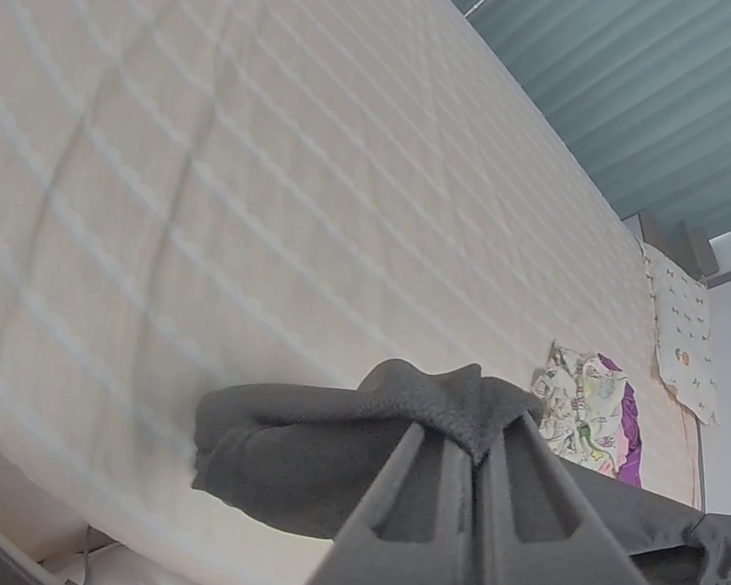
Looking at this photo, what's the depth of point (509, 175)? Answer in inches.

32.8 in.

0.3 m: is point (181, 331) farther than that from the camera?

Yes.

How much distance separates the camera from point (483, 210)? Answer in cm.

72.2 cm.

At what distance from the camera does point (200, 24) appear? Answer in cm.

45.3 cm.

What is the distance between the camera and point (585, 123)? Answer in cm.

135.5 cm.

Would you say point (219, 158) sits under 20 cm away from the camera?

No.

